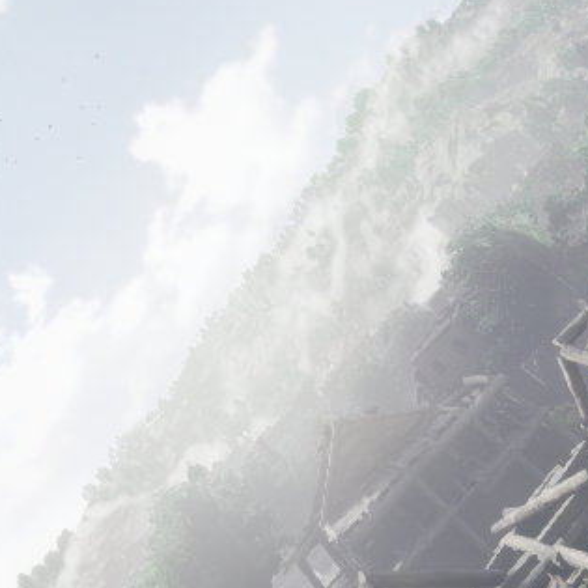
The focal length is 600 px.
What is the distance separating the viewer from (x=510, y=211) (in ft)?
129

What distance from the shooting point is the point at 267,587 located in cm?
3973

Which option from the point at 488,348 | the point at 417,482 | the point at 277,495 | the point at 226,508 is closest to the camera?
the point at 417,482

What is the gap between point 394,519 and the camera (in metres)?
32.0

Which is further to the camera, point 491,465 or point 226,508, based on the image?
point 226,508

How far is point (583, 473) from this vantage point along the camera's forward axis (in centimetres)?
2019

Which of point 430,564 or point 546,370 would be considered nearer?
point 430,564

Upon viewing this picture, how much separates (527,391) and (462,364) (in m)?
4.60

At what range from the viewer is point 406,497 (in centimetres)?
3227

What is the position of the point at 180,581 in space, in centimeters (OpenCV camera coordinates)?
(-730, 1756, 3764)

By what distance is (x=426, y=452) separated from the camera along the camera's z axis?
103 feet

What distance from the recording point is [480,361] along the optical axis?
135 feet

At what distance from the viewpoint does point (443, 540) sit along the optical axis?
104 ft

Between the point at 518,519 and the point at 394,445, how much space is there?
11376 mm

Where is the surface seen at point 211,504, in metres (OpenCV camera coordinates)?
(-6.04, 14.53, 42.46)

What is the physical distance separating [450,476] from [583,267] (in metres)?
13.3

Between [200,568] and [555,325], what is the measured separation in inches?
1033

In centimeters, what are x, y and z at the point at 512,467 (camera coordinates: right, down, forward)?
(1053, 853, 3310)

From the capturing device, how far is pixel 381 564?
3116 centimetres

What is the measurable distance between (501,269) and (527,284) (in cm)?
166

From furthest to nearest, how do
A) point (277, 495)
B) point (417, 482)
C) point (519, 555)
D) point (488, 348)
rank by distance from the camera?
point (277, 495) → point (488, 348) → point (417, 482) → point (519, 555)

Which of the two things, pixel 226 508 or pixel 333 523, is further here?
pixel 226 508

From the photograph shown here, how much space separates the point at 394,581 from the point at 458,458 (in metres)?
22.1
